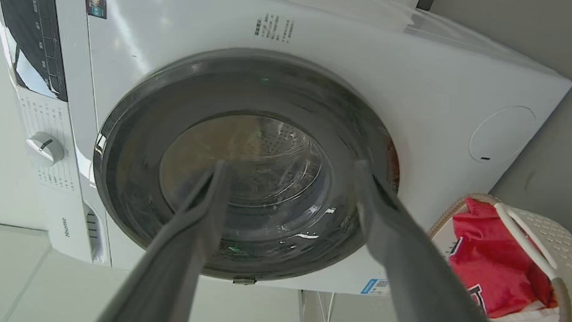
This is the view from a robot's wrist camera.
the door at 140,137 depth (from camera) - 434 millimeters
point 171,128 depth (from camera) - 438 millimeters
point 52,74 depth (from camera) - 414 millimeters
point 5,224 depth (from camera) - 1265 millimeters
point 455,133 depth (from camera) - 494 millimeters
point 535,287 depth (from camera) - 421 millimeters
